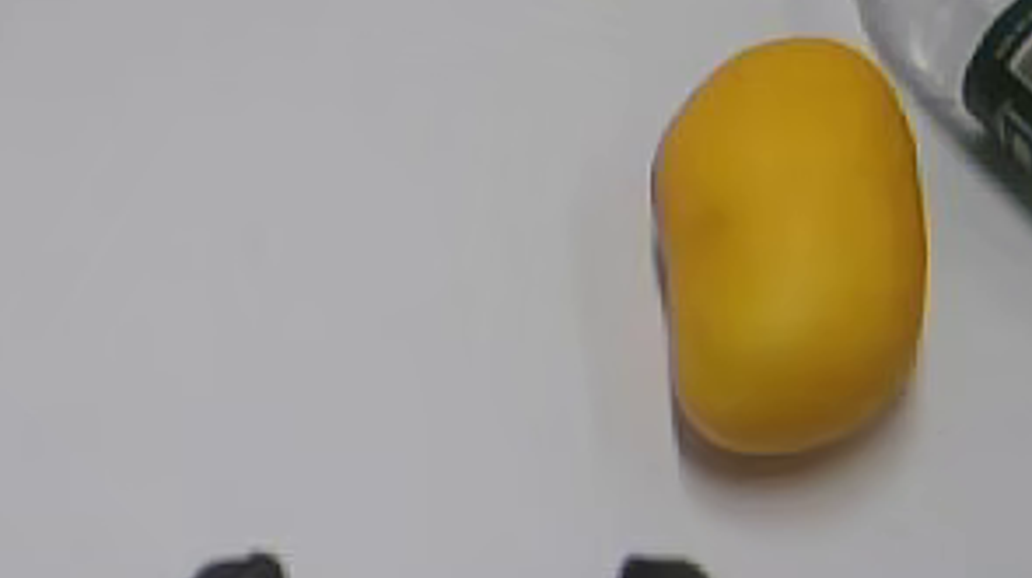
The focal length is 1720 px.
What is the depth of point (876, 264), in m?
0.388
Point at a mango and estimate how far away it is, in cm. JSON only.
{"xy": [792, 215], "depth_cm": 39.3}
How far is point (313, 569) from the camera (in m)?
0.393
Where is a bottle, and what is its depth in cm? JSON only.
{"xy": [1016, 12], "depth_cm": 44.2}
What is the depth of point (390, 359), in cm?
43.1
